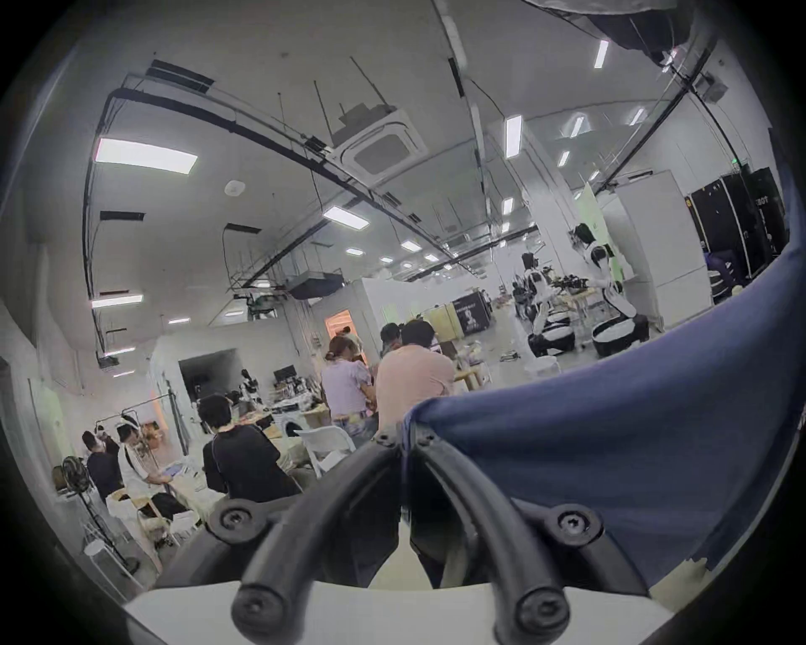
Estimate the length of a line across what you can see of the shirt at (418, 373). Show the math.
Physical span ≈ 42.1 cm
Edges: (377, 397), (447, 357)
Span in the image = √((447 - 377)² + (397 - 357)²) = 81 px
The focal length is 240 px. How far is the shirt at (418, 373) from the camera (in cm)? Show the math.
Depth = focal length × physical span / span in the image = 240 × 42.1 / 81 = 124.7 cm
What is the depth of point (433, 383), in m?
1.158
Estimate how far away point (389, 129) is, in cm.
199.7
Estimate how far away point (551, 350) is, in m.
2.930
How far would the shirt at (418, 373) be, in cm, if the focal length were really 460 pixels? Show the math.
Depth = focal length × physical span / span in the image = 460 × 42.1 / 81 = 239.1 cm
